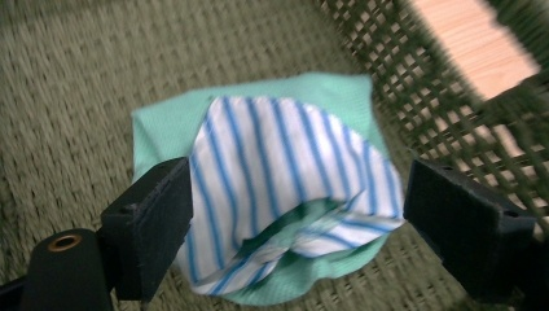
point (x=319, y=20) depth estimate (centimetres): 23.5
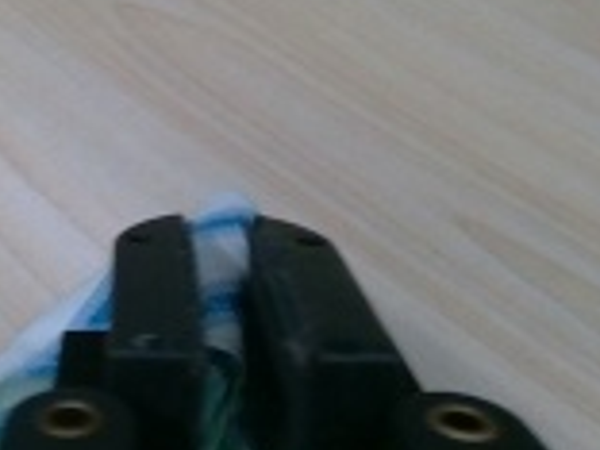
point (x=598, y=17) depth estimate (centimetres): 22.5
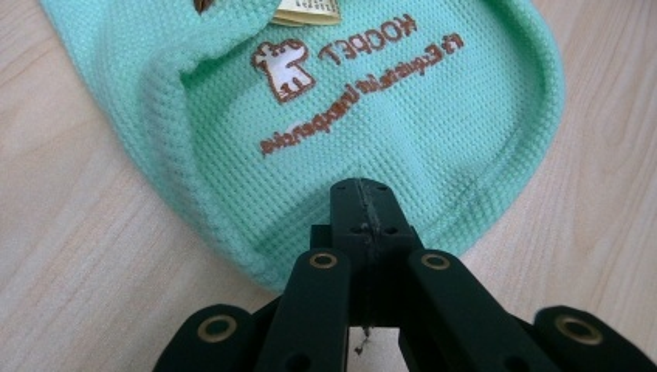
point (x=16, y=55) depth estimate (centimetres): 10.8
